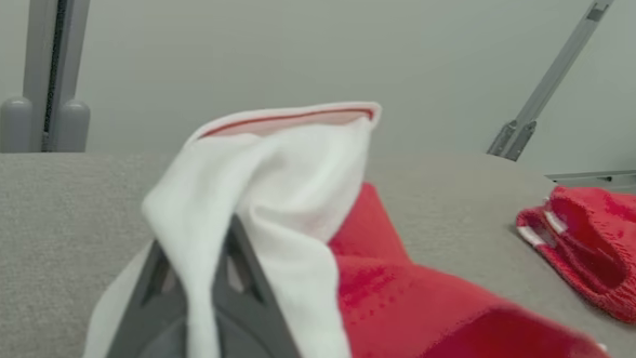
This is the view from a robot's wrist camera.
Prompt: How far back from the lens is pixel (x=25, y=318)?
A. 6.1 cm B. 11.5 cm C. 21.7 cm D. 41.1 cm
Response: C.

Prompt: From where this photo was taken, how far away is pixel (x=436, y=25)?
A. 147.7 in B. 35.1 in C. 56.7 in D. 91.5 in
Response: B.

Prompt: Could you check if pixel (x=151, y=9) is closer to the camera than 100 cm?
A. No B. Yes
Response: B.

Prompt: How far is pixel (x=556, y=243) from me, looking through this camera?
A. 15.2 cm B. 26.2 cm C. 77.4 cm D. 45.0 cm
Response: D.

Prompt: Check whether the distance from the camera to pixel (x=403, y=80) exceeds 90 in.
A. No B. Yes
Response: A.

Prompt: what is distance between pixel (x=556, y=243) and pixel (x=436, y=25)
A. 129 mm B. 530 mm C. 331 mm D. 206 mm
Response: B.

